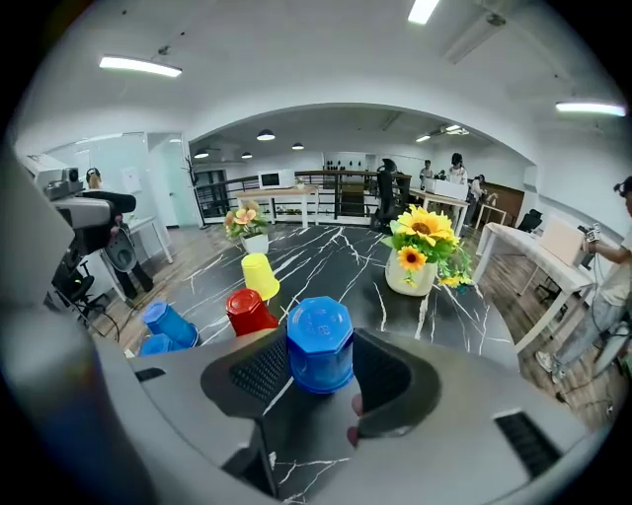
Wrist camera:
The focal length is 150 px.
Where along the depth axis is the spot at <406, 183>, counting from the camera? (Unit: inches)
89.6

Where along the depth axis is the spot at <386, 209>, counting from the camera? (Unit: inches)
75.4

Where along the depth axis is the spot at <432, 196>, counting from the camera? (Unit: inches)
73.9

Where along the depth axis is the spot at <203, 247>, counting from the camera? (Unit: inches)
86.1

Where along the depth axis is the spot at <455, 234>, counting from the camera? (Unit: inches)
83.1

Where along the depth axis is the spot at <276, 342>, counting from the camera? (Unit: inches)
3.6

